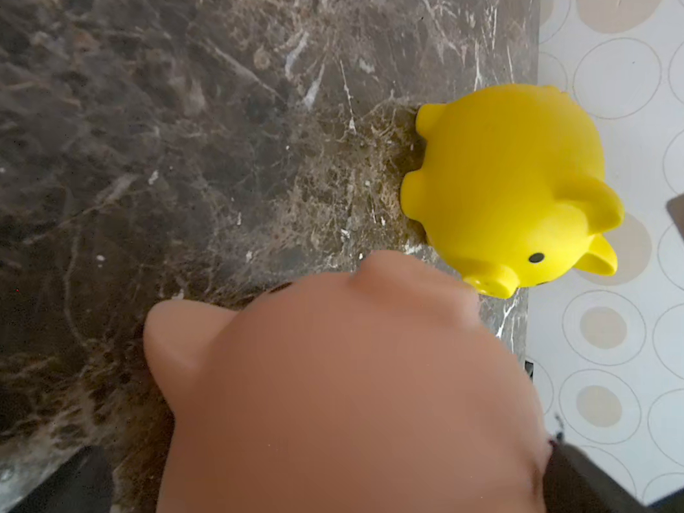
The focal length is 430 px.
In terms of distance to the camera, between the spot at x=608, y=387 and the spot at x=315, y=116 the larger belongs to the spot at x=608, y=387.
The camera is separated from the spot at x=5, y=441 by 10.0 centimeters.
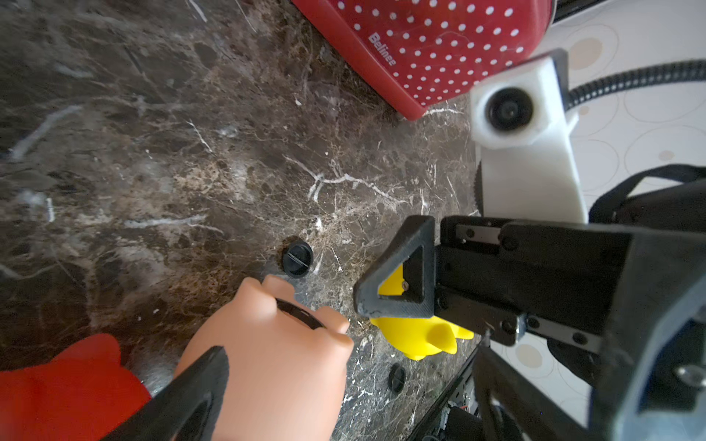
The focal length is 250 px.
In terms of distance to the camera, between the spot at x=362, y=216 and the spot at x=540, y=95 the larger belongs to the spot at x=362, y=216.
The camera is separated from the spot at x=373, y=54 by 28.0 centimeters.
